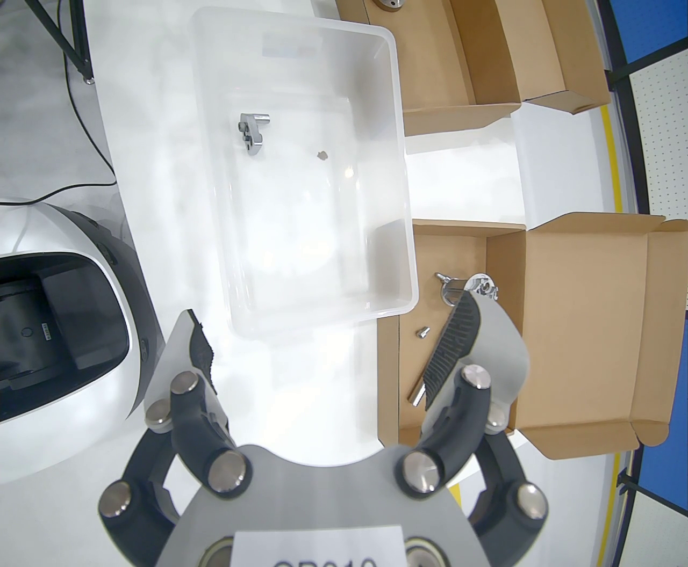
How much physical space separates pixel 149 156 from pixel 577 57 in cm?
70.2

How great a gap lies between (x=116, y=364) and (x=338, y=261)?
536 mm

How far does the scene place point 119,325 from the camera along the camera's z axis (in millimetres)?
554

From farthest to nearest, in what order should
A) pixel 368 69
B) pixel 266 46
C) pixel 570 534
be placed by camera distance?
pixel 570 534 → pixel 368 69 → pixel 266 46

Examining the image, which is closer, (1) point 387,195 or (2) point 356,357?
(1) point 387,195

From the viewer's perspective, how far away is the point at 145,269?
29.3 centimetres

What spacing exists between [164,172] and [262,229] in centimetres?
12.8

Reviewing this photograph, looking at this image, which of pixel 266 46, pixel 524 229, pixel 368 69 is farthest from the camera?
pixel 524 229

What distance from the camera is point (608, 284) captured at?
1.187ft

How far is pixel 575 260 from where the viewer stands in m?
0.36

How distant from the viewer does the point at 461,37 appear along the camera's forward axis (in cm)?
37.9

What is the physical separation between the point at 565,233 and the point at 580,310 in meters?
0.12

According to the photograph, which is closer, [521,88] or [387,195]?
[387,195]

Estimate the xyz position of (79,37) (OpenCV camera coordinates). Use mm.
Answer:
(-682, -651, 580)

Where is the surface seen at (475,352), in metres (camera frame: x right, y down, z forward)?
(0.044, 0.023, 0.079)

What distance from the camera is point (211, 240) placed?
310mm

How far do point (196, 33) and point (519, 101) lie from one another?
1.340 feet

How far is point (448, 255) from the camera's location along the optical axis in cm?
40.3

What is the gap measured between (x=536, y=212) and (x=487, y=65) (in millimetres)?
998

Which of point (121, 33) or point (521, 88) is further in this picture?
point (521, 88)

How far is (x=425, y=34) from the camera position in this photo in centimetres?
36.8

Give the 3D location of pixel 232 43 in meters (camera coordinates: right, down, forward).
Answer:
(-0.099, -0.227, 0.232)

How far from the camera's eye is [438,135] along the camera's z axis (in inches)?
15.30
